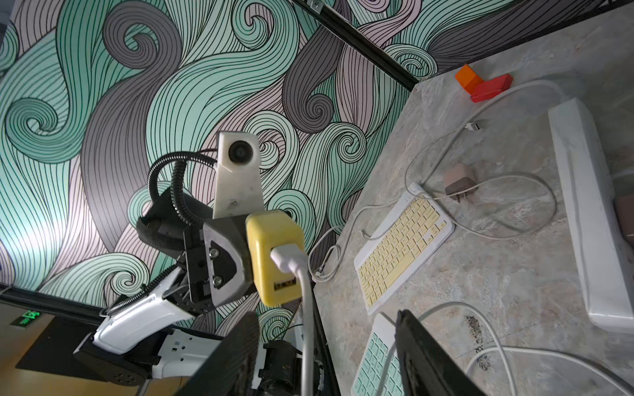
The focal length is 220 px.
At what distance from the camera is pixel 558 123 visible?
0.271m

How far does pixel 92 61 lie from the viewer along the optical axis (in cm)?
56.7

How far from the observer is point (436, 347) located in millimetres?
71

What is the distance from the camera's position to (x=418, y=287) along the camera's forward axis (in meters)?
0.378

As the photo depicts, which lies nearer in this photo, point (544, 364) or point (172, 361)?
point (544, 364)

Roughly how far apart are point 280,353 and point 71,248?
67.5 cm

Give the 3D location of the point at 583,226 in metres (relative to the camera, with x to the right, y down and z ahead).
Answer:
(0.261, 0.029, 0.222)

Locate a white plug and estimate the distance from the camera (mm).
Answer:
[287, 260], 114 mm

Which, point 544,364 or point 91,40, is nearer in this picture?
point 544,364

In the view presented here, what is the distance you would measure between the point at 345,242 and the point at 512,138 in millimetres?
460

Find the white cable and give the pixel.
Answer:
(305,309)

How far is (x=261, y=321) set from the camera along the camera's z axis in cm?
80.4

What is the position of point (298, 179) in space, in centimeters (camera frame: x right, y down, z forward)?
(-8.1, -5.1, 73.8)

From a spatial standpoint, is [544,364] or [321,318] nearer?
[544,364]

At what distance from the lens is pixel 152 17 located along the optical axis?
0.575 meters

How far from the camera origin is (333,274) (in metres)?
0.669

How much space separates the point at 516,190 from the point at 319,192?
54.0 centimetres

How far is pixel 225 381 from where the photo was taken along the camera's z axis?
0.071 metres

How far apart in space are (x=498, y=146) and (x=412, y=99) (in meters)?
0.378
